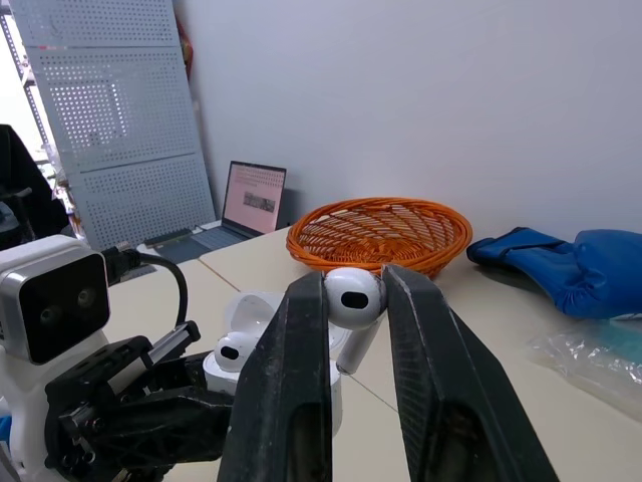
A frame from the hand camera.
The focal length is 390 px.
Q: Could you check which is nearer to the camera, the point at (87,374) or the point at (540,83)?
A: the point at (87,374)
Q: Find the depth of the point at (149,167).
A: 137.2 cm
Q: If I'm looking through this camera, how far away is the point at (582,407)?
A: 35.3 cm
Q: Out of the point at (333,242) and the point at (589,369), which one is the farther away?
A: the point at (333,242)
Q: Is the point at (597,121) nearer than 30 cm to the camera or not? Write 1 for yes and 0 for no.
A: 0
